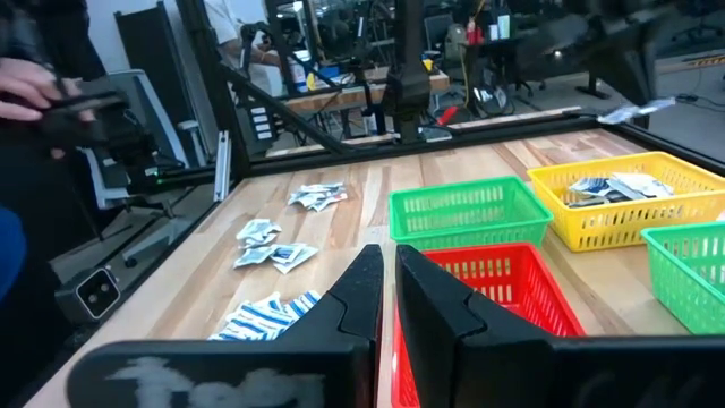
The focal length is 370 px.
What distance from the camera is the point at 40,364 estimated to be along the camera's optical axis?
354mm

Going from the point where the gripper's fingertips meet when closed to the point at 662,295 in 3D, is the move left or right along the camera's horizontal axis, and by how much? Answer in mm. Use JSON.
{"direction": "right", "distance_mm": 225}

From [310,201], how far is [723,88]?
189.05 inches

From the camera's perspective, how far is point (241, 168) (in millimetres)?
779

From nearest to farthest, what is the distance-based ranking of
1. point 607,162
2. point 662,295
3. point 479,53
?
point 662,295, point 607,162, point 479,53

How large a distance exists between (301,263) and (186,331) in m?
0.140

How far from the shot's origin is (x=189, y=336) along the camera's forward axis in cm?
34.9

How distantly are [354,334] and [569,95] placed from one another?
4.816 metres

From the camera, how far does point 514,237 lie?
0.343 m

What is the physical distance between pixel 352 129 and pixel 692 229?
5.046ft

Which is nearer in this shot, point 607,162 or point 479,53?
point 607,162

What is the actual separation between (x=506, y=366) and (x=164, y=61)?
349.0cm

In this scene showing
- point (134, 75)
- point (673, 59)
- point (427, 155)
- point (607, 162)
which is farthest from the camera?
point (673, 59)

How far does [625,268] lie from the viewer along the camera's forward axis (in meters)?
0.332

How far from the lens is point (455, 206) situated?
44.4 centimetres

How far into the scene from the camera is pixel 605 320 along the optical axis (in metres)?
0.283

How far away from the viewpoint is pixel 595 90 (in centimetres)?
414.2

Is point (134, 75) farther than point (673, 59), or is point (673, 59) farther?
point (673, 59)

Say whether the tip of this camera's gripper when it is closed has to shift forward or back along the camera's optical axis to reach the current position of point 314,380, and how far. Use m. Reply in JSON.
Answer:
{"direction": "back", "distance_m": 0.076}

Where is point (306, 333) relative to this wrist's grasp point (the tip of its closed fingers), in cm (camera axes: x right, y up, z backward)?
(-1.9, -0.2, 5.0)

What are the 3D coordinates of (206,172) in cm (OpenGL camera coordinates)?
(-34.5, 7.1, -82.7)

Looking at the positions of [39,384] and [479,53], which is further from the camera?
[479,53]

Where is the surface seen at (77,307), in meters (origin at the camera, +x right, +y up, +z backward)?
(-0.290, -0.106, -0.373)

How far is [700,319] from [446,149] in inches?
21.08

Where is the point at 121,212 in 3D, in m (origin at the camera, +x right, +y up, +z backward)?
(-1.993, -0.068, -3.053)

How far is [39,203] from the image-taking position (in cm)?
236.0

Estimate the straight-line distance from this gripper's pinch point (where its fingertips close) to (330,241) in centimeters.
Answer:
37.2
